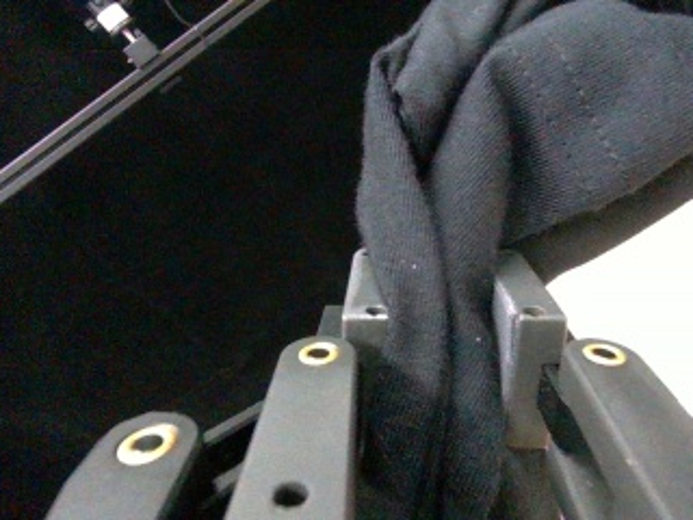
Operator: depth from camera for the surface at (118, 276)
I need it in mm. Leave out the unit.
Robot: 1002
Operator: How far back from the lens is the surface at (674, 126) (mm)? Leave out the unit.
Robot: 77
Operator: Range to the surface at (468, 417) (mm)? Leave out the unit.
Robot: 76
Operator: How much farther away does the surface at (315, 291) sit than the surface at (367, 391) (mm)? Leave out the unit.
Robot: 1036
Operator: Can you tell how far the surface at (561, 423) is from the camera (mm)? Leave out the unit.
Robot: 69
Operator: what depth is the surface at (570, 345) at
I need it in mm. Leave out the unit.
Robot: 70
